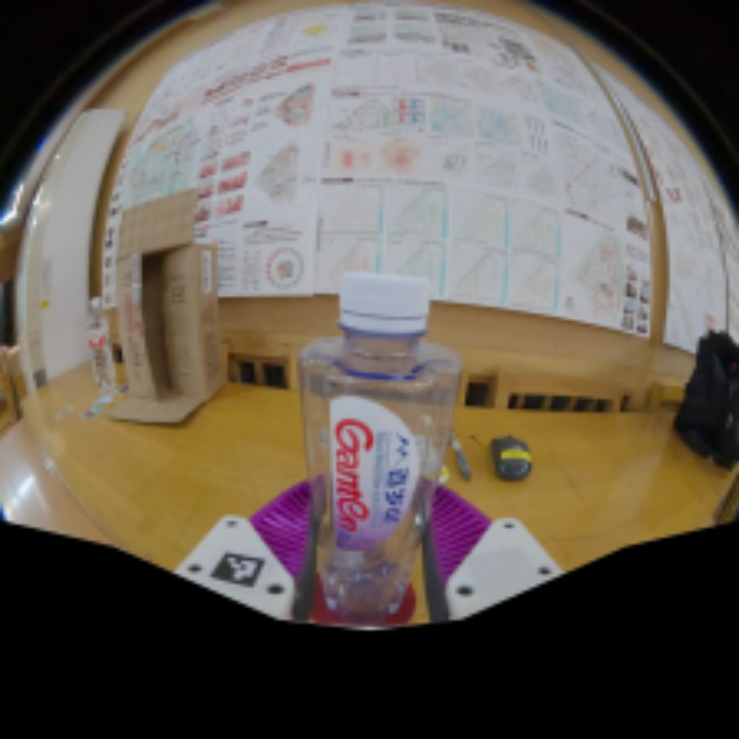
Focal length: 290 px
[request] For this image, determine the depth of the point at (440, 212). No need to be exact.
[reply] Approximately 48 cm.
[request] distance camera the point at (569, 222)
No need to be exact.
[reply] It's about 43 cm away.
[request] How far do you reckon the point at (569, 222) is from the point at (493, 153)? No need to be exact.
[reply] About 21 cm apart.
[request] Estimate the camera's range to the point at (278, 212). No need to be exact.
[reply] The depth is 51 cm.
[request] Let me know the depth of the point at (272, 229). No need to be exact.
[reply] It's roughly 52 cm from the lens.
